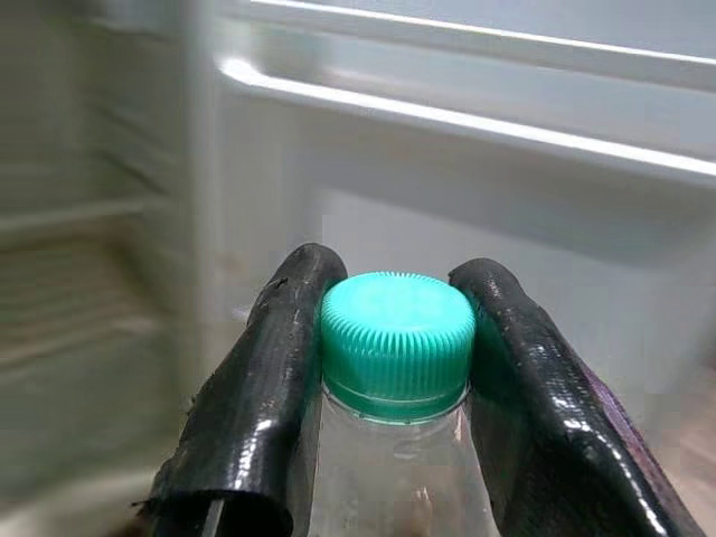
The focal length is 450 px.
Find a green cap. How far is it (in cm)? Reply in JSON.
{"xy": [398, 330], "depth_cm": 7.2}
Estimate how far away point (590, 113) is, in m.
0.23
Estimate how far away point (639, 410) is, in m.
0.30
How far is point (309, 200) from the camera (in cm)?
39.4
